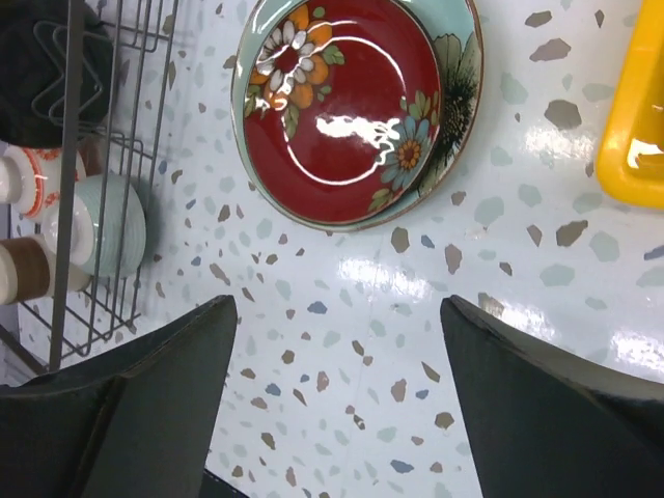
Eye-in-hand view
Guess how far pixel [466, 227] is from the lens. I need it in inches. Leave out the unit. 10.9
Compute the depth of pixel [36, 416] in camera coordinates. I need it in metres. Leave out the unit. 0.054
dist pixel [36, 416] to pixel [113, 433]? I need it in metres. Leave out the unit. 0.020
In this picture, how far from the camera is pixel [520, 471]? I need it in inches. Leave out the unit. 3.4
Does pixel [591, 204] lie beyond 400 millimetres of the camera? Nope
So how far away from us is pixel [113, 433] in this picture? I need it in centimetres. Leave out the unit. 7.1
